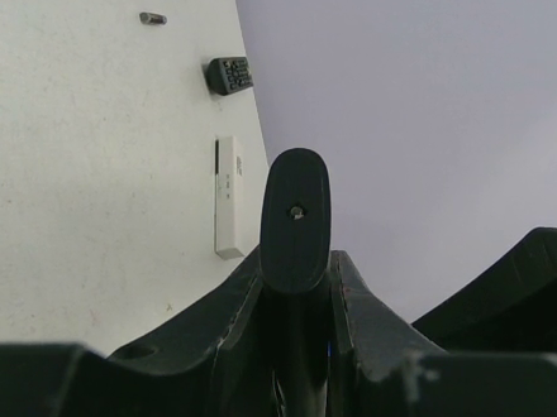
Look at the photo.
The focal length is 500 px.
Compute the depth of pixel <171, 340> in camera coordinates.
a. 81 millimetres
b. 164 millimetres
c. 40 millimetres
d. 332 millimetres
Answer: a
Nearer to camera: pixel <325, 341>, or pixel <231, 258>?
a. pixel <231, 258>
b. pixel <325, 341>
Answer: b
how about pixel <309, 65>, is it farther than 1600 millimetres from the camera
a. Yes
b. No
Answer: b
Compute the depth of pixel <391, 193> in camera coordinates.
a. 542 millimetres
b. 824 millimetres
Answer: b
